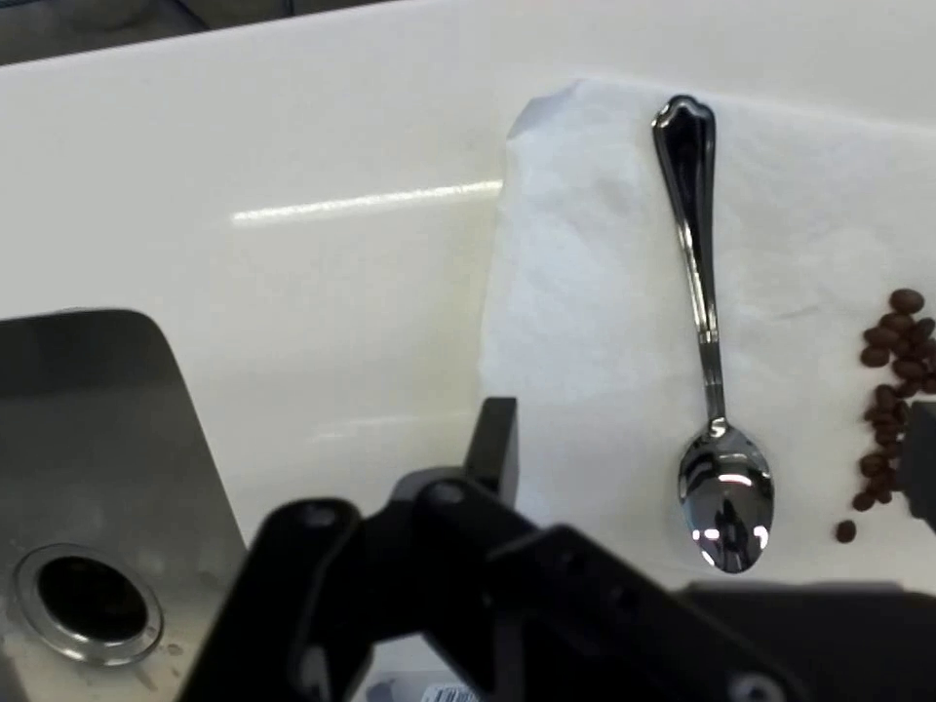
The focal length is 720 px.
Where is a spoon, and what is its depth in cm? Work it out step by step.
Pixel: (726, 476)
Edges: (697, 101), (731, 573)
Size in pixels = √((731 - 697)² + (573 - 101)²) = 473 px
True size ≈ 16.3 cm
Distance = focal length · true size / size in pixels = 720 · 16.3 / 473 = 24.8 cm
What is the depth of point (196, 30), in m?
0.237
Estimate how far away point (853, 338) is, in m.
0.247
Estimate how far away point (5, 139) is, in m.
0.246
